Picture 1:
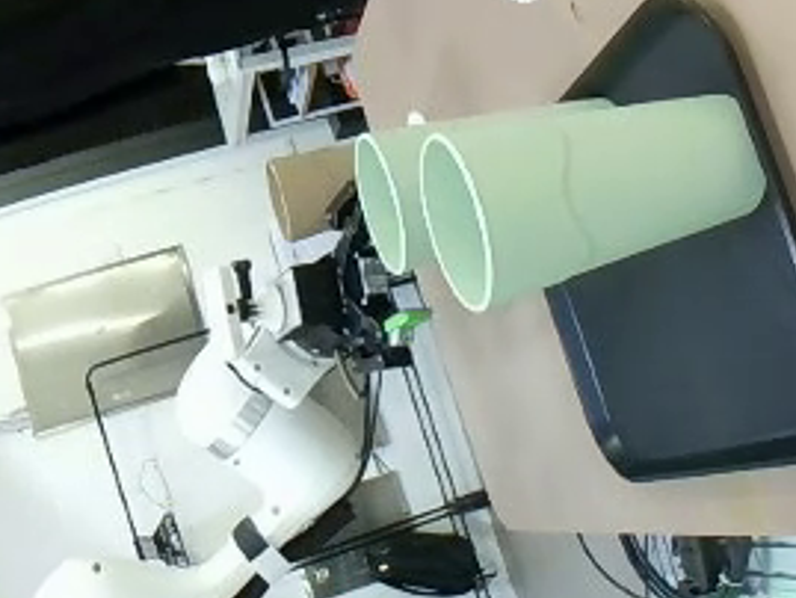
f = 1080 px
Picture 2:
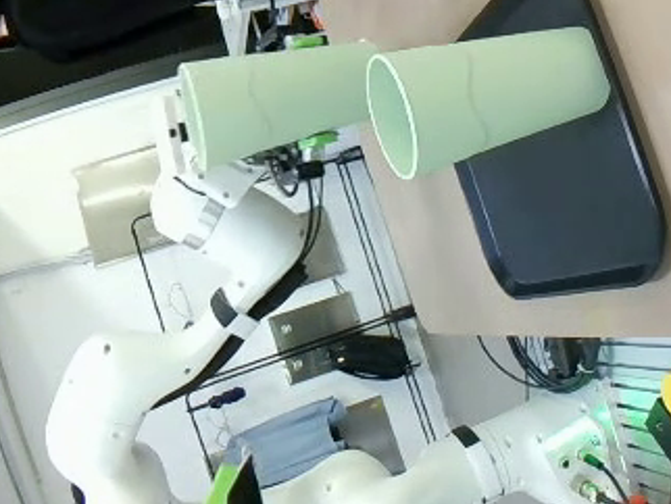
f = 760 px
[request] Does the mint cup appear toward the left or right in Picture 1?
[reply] right
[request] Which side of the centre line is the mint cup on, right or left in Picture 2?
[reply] right
